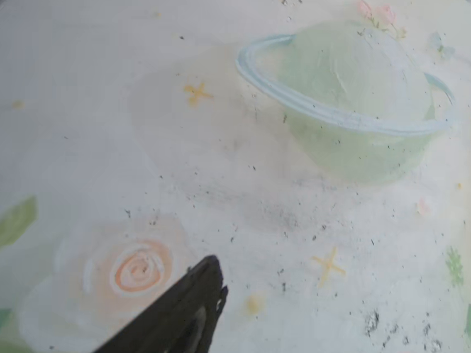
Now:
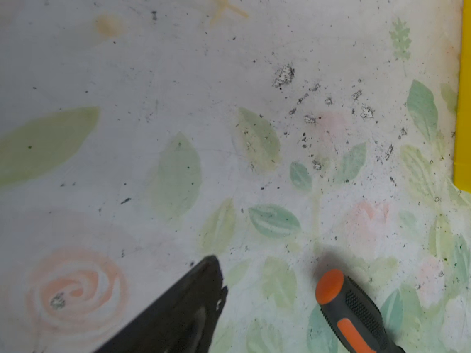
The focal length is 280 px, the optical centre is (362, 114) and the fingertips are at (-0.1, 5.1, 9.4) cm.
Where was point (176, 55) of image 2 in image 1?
[296, 320]
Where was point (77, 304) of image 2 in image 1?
out of view
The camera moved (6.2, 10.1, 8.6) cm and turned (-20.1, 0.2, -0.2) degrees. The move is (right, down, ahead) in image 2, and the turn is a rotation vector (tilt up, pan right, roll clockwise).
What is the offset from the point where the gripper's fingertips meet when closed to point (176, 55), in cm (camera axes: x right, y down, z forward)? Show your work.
Match in image 1: (296, 320)
Lens distortion: small, but non-square pixels can throw off triangulation
Depth ≈ 17.4 cm
Right of the camera ≈ -11.6 cm
Down from the camera ≈ -3.4 cm
From the fingertips = (right, down, depth) - fingertips = (-11.6, -3.4, 17.4) - (-0.1, 5.1, 9.4) = (-11.5, -8.5, 8.0) cm
Between the fingers? no
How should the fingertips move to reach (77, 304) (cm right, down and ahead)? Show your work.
Match in image 1: out of view, so can't triangulate
Depth ≈ 14.9 cm
Right of the camera ≈ -15.2 cm
Down from the camera ≈ 9.5 cm
From the fingertips = (right, down, depth) - fingertips = (-15.2, 9.5, 14.9) - (-0.1, 5.1, 9.4) = (-15.1, 4.4, 5.5) cm
Between the fingers? no
